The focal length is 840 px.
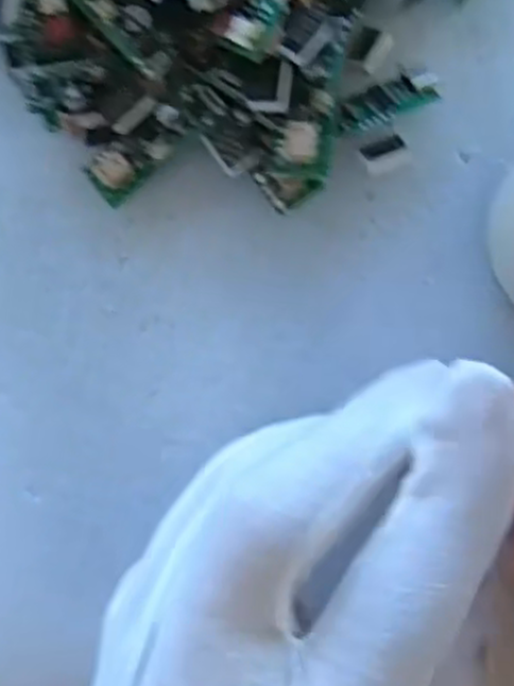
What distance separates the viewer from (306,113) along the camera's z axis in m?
0.202

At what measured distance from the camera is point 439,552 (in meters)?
0.150

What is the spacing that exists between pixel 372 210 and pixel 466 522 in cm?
9.2

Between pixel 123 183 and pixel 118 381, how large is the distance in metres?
0.050

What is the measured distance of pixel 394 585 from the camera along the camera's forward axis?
0.149 metres

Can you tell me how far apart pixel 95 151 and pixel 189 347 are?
0.056m

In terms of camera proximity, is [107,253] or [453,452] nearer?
[453,452]

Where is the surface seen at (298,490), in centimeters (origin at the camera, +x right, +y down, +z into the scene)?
(0.7, 2.6, 15.1)

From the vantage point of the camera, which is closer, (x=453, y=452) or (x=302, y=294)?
(x=453, y=452)

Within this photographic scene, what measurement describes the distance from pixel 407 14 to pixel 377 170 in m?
0.045

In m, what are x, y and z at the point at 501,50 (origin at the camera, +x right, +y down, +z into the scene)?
(0.066, -0.078, 0.220)

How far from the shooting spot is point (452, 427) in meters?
0.153

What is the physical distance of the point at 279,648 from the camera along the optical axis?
0.149 meters

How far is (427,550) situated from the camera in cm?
15.1

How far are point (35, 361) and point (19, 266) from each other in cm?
2.5

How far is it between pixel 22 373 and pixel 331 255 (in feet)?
0.277

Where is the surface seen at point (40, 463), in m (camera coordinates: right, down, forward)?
(-0.054, 0.030, 0.212)

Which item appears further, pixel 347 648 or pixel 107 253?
pixel 107 253

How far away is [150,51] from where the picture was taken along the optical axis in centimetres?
20.1

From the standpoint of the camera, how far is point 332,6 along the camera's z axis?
0.207 metres

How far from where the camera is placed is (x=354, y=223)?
0.215 metres
